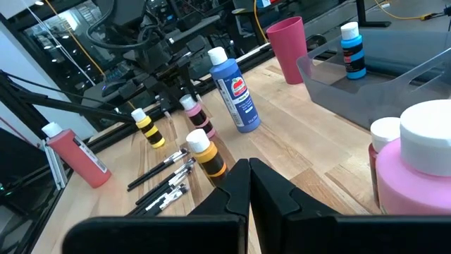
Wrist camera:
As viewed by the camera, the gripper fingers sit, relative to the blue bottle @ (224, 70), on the right.
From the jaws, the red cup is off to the right as seen in the photo.
